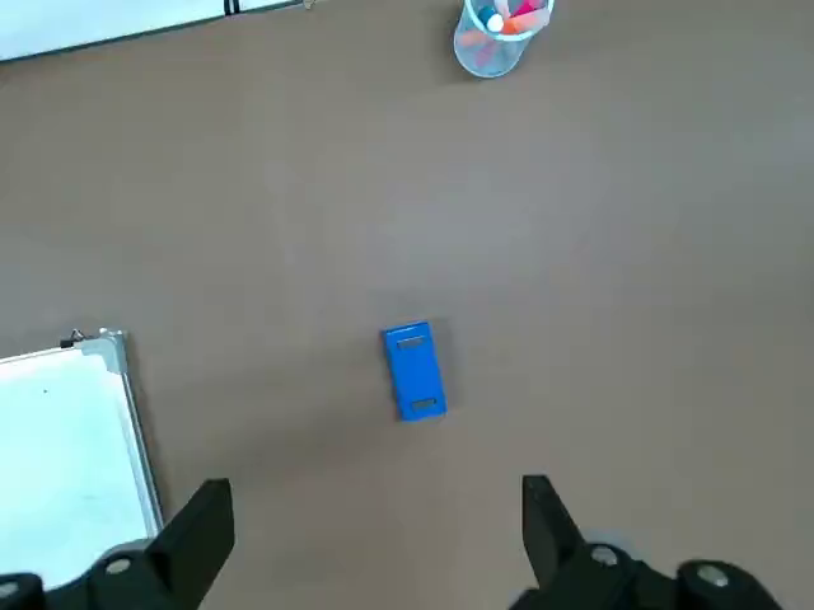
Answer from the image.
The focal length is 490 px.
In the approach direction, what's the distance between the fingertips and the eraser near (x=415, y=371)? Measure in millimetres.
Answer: 398 millimetres
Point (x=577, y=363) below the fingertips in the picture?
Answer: no
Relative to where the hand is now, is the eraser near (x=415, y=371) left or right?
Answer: right
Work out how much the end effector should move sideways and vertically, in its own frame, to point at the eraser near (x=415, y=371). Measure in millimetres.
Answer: right 14 millimetres, down 65 millimetres
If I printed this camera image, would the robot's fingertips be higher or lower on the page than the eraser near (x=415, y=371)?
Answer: lower
